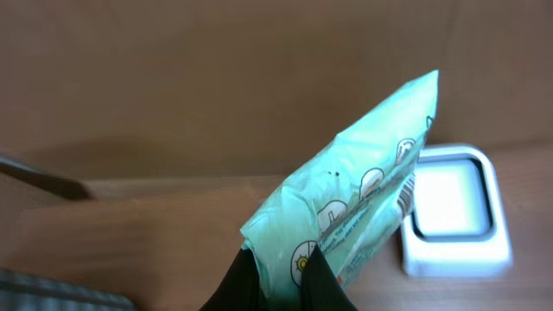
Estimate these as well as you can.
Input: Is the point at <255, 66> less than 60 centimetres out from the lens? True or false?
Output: True
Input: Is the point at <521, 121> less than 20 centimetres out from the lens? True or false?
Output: False
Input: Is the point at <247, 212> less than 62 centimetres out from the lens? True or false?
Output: True
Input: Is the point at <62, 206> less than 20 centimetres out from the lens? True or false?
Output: False
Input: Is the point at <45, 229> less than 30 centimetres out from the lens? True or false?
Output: False
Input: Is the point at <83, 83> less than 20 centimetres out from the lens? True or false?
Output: False
